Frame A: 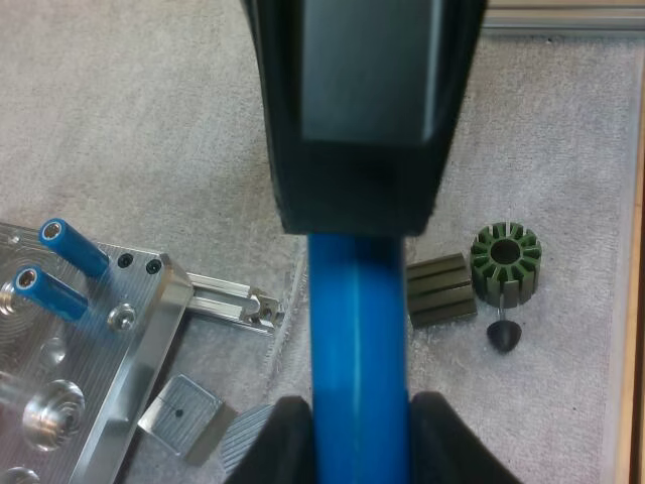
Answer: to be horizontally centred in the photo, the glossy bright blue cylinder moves right.
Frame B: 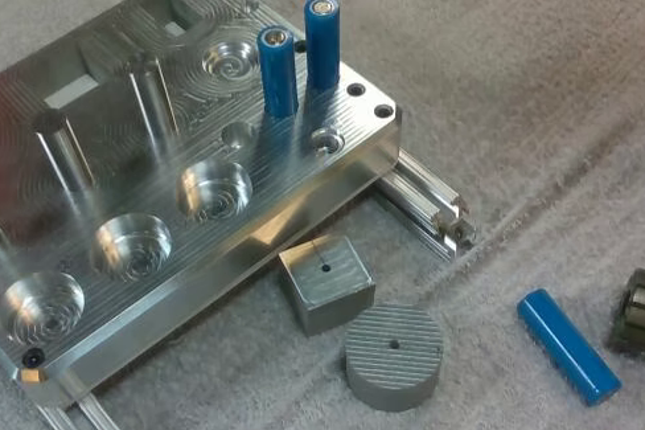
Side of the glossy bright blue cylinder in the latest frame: right.
